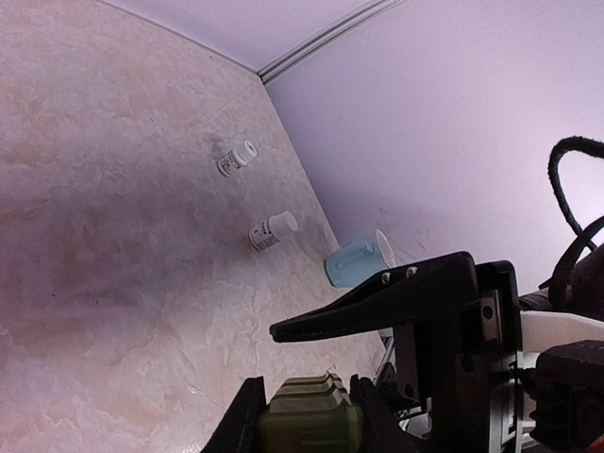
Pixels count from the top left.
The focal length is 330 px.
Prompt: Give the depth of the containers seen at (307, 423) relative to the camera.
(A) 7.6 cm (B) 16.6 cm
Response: A

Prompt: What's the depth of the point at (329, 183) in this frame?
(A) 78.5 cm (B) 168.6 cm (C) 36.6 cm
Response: A

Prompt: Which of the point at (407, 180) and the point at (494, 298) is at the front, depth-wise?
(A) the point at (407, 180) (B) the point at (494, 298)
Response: B

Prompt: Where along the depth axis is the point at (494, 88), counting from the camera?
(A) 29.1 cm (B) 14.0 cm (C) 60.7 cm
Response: C

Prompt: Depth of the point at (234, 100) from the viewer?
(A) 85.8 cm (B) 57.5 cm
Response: B

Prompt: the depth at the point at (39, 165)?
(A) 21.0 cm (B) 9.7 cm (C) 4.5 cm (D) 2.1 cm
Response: A

